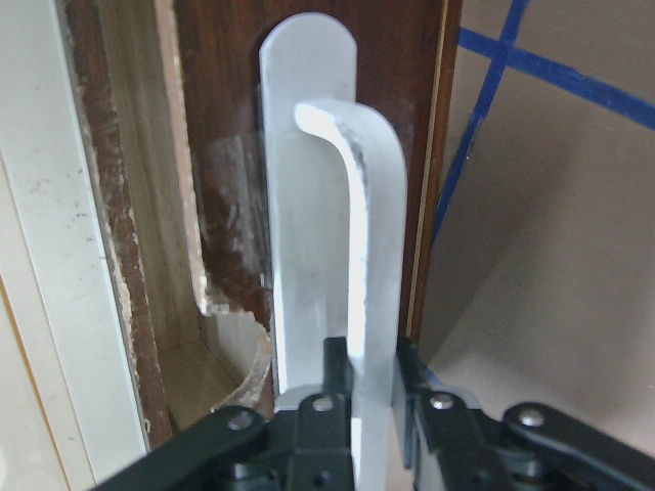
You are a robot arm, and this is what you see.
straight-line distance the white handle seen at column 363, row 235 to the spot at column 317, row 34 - 53 mm
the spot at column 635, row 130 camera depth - 217 mm
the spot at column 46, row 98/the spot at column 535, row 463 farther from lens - the spot at column 46, row 98
